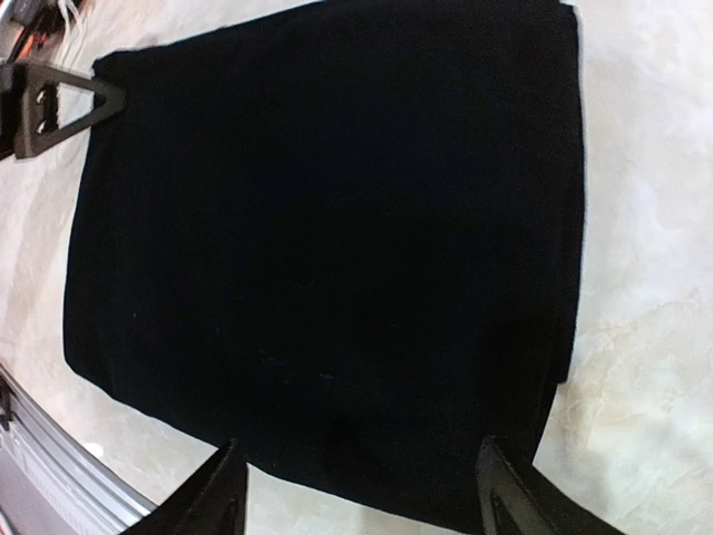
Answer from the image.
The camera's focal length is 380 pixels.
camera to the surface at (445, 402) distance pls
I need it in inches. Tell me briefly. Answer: Looks like 6.0in.
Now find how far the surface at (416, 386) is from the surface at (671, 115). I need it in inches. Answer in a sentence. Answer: My estimate is 7.1in.
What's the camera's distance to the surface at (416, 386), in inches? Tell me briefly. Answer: About 6.1in.
